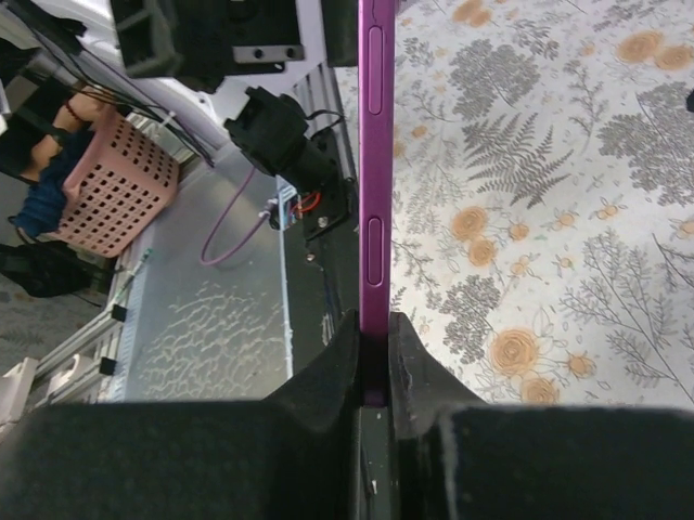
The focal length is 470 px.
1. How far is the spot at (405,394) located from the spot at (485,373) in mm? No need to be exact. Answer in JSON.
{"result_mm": 329}
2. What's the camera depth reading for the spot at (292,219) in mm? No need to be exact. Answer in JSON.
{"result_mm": 671}
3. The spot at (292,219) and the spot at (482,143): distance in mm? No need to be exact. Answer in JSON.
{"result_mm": 286}
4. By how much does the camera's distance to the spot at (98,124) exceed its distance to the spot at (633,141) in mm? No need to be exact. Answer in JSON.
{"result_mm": 499}
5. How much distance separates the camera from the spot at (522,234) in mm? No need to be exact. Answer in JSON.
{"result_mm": 425}
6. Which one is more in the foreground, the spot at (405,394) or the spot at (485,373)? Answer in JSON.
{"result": "spot at (405,394)"}
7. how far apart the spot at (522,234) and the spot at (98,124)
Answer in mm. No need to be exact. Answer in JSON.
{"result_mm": 810}
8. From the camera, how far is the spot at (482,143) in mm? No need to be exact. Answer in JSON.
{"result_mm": 511}
